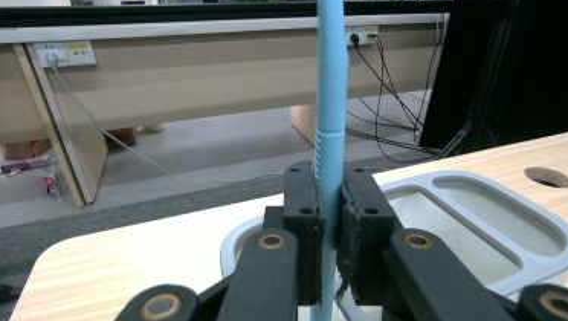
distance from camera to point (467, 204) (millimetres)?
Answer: 182 millimetres
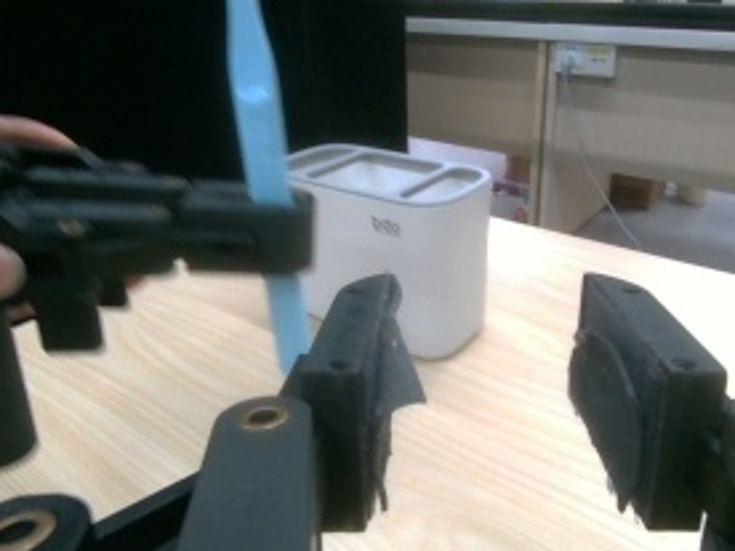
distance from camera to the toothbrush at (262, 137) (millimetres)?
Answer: 179 millimetres
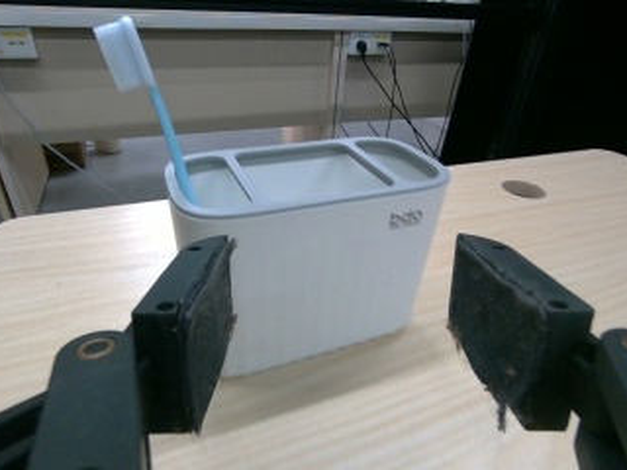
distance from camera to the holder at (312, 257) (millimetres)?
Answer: 208 millimetres
